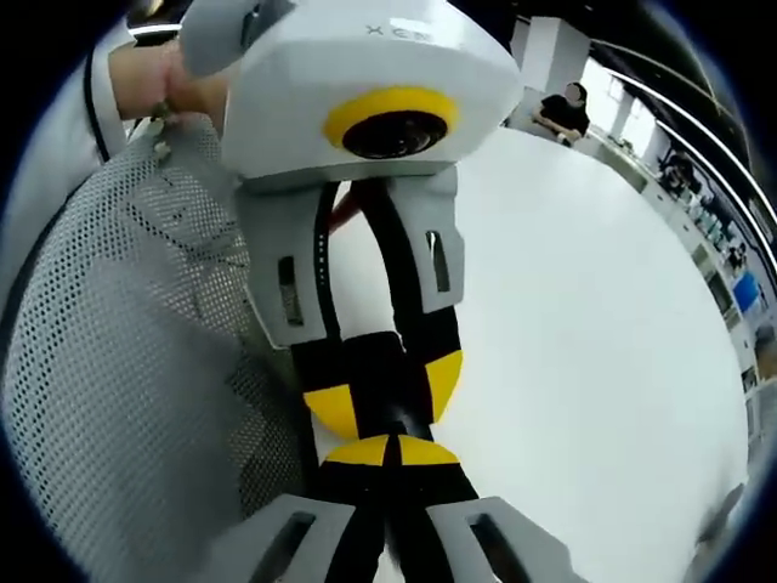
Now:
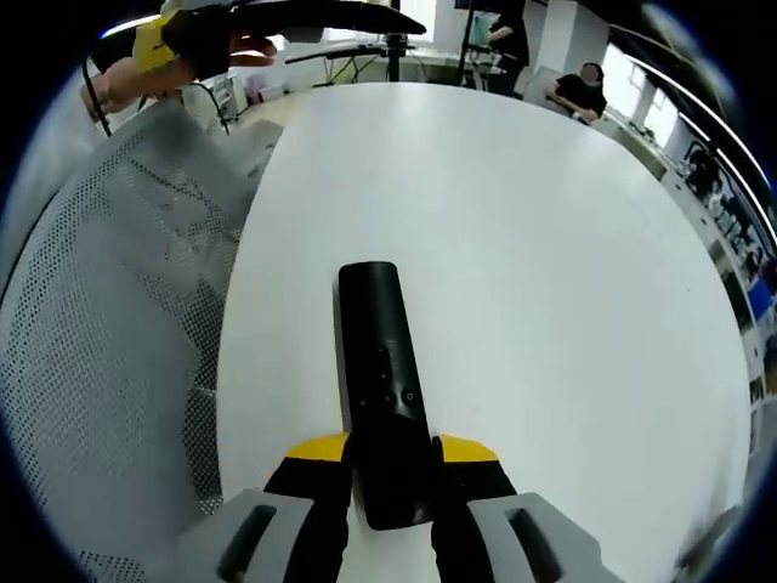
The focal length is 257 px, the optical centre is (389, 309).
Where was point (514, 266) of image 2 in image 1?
[564, 321]
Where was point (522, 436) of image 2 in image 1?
[586, 457]
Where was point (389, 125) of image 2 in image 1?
hidden
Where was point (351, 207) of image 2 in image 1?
hidden
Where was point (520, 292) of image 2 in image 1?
[572, 343]
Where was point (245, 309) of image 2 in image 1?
hidden
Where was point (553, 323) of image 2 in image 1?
[595, 366]
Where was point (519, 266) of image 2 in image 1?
[567, 320]
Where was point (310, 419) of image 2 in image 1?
hidden
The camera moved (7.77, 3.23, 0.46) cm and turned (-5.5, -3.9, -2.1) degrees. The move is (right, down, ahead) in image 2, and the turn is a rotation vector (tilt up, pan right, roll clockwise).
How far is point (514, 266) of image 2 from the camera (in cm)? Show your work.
Match in image 1: (564, 321)
Lens distortion: too large to triangulate
Estimated depth ≈ 18.3 cm
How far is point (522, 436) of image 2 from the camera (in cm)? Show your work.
Match in image 1: (586, 457)
Lens distortion: too large to triangulate
Estimated depth ≈ 12.5 cm
